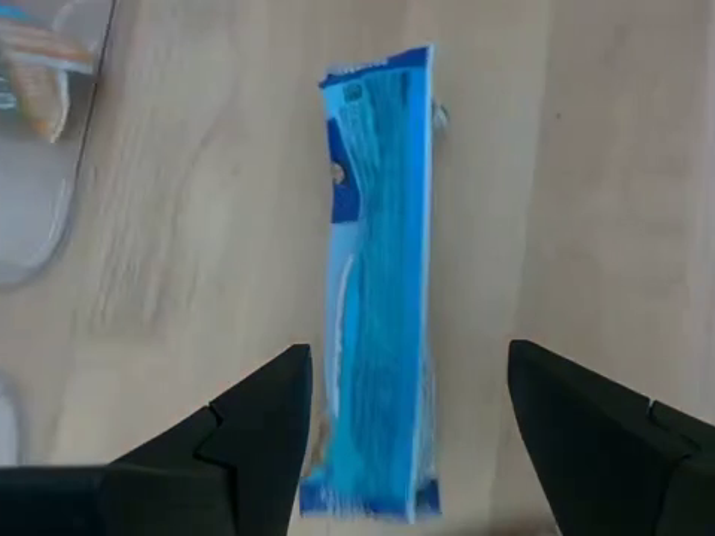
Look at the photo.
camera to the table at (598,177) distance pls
That's 0.151 metres.

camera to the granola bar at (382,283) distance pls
That's 0.133 metres.

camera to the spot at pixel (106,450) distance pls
That's 0.160 metres.

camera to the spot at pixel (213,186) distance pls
That's 0.165 metres.

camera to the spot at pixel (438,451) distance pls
That's 0.148 metres.

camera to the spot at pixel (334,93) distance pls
That's 0.140 metres.

